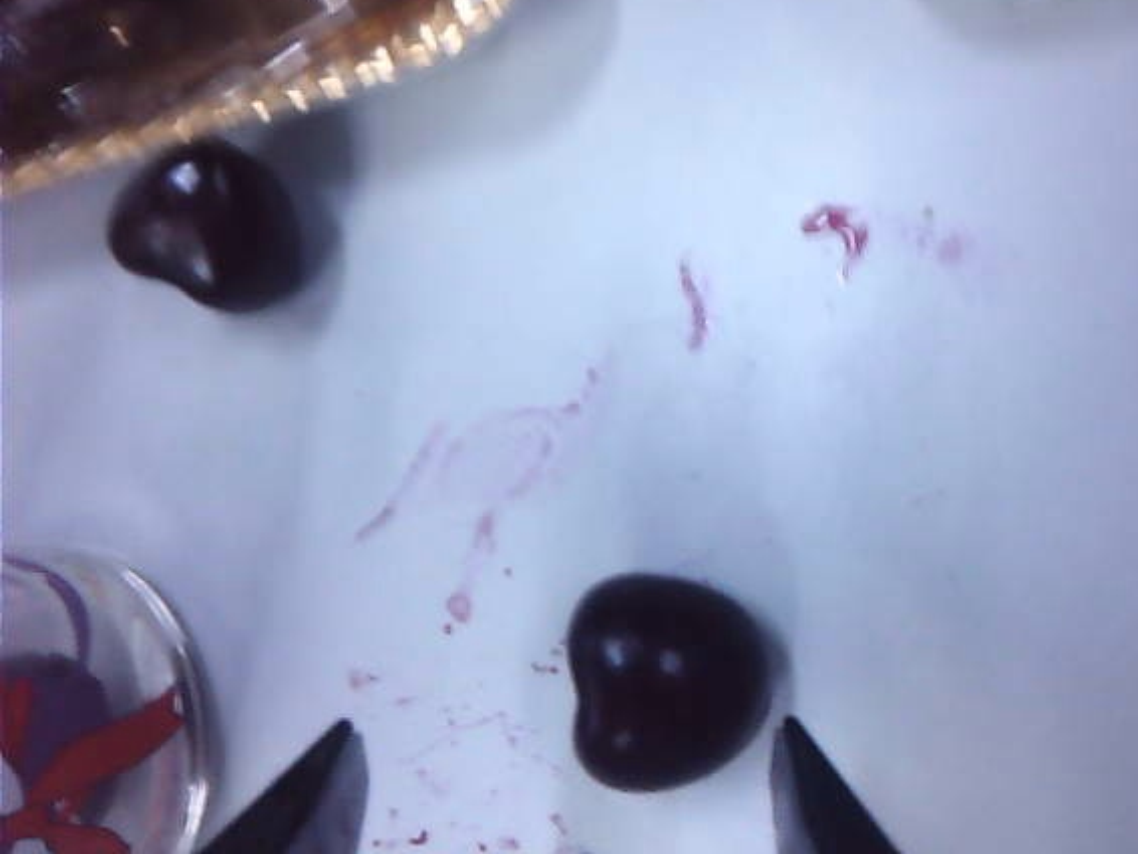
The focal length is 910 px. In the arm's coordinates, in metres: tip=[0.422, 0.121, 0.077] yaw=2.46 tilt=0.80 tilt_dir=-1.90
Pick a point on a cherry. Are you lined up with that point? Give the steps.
Cherry: pixel (664, 678)
Where the gripper would land if lowered vertically: (646, 692)
Error right in the image ~ 0.002 m
Error up in the image ~ 0.002 m
Image right, in the arm's axes = (cos(yaw), sin(yaw)) = (cos(2.46), sin(2.46)) = (-0.777, 0.630)
Image up, in the arm's axes = (-sin(yaw), cos(yaw)) = (-0.630, -0.777)
Move = error right * image right + error up * image up = 0.002 * (-0.777, 0.630) + 0.002 * (-0.630, -0.777) = (-0.003, 0.000) m
New position = tip + move = (0.422, 0.121) + (-0.003, 0.000) = (0.419, 0.121) m
Length of the move = sqrt((-0.003)**2 + 0.000**2) = 0.003 m
Lined up (within 0.02 m)? 0.003 < 0.02, so yes
